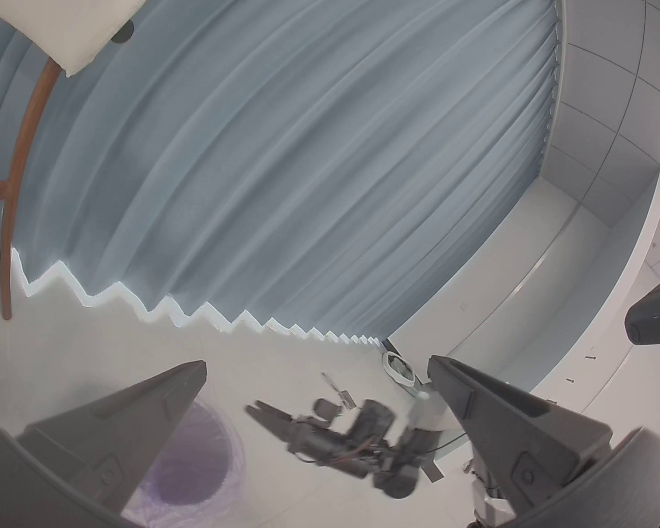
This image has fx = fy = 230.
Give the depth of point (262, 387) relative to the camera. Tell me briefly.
Approximately 2.9 ft.
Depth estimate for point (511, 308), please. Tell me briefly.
I'd say 6.7 ft.
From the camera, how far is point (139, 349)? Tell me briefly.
Somewhere near 1.9 ft.
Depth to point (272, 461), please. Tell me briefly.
It's roughly 2.0 ft from the lens.
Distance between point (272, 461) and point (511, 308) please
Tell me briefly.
The distance is about 8.1 ft.
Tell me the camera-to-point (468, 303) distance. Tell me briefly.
7.3 ft from the camera.
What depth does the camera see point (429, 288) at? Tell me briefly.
7.0 ft from the camera.
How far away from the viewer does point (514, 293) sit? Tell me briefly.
6.7 ft from the camera.
